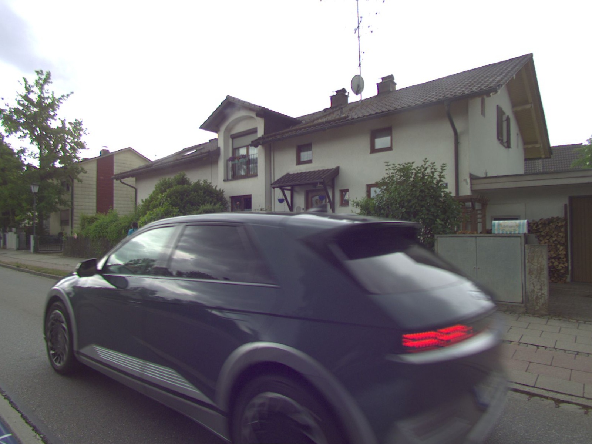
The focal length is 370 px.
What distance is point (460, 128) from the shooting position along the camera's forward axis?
10975 mm

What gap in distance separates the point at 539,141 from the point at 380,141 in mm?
9217

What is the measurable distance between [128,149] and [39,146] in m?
6.99

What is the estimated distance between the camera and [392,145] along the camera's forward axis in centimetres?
1229

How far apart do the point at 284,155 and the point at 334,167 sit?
96.8 inches

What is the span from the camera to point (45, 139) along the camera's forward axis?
89.1ft

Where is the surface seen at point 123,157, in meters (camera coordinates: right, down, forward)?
(-15.78, -5.69, 32.49)

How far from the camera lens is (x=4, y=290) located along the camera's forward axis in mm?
8640

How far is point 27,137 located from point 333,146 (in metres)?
28.1

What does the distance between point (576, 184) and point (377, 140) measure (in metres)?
5.43

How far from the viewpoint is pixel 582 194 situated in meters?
10.4

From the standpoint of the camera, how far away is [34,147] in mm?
29045

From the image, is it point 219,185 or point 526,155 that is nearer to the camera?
point 219,185

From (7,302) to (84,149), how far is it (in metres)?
25.4

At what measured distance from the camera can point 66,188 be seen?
104 feet

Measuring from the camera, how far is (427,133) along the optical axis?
1153 centimetres

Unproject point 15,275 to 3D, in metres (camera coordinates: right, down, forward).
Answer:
(-9.49, 1.75, 11.78)

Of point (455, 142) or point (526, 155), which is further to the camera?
point (526, 155)

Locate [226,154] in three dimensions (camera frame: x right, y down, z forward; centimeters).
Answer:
(-327, -307, 1704)

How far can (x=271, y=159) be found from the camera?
50.5 feet

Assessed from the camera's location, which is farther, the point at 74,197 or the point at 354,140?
the point at 74,197

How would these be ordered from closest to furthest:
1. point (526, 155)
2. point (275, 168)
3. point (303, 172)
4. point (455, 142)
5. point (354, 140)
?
point (455, 142) < point (354, 140) < point (303, 172) < point (275, 168) < point (526, 155)

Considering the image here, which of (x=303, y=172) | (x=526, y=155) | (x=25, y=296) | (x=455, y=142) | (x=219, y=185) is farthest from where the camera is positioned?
(x=526, y=155)
